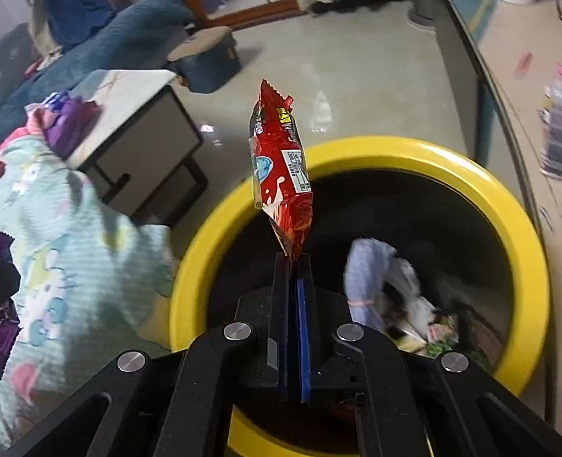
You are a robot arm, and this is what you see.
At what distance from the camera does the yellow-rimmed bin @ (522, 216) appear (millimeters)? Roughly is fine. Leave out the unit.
190
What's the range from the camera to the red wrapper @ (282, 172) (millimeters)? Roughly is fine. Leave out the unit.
134
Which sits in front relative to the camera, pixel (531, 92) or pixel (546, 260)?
pixel (546, 260)
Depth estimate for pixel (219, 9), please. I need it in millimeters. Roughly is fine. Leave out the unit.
2080
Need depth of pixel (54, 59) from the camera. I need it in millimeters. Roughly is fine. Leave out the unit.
1776
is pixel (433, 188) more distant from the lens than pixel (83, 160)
No
